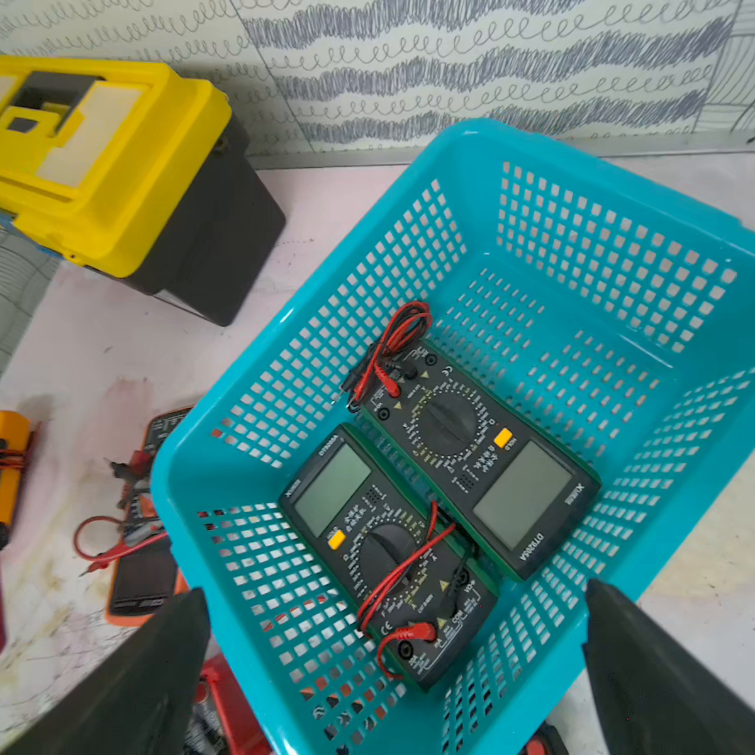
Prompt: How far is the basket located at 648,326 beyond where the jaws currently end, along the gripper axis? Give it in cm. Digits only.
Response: 22.7

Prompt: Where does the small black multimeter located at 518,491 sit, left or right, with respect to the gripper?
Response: right

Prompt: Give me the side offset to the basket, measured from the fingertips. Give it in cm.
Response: right: 18.6

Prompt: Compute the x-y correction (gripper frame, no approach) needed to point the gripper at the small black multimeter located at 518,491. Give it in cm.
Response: right: 8.7, then down: 11.2

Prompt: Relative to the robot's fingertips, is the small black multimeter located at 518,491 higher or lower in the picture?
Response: higher

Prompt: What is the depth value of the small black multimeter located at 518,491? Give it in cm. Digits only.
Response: 29.1

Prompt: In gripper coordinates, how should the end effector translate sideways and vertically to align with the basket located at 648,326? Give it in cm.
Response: right: 18.6, then down: 2.3

